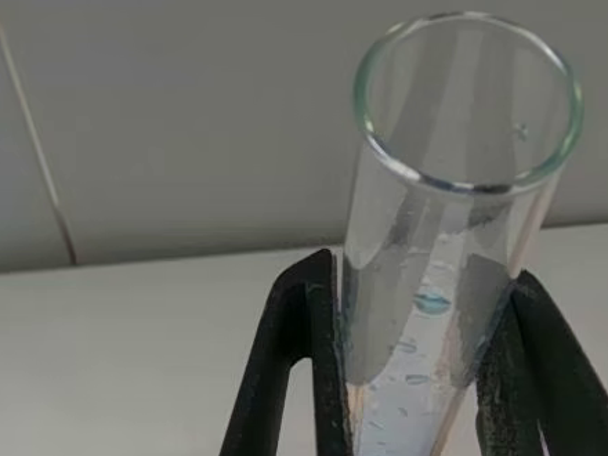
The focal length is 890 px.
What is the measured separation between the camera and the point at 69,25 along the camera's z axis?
377 millimetres

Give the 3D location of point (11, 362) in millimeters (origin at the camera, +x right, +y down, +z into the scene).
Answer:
(-145, 68, 445)

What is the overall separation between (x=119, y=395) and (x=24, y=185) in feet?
0.369

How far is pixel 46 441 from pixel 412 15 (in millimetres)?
255

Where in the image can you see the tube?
(455, 181)

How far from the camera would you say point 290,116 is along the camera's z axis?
1.396ft

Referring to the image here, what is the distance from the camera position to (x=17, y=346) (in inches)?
17.74

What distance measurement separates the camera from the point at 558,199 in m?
0.485

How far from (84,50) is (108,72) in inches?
0.57

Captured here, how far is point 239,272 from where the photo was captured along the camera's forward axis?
1.575ft

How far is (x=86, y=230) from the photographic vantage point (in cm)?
47.2

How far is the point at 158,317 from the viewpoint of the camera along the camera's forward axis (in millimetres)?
462

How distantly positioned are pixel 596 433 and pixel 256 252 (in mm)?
400

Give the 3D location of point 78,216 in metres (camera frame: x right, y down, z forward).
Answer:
(-0.115, -0.005, 0.464)

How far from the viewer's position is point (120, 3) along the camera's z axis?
0.372 meters
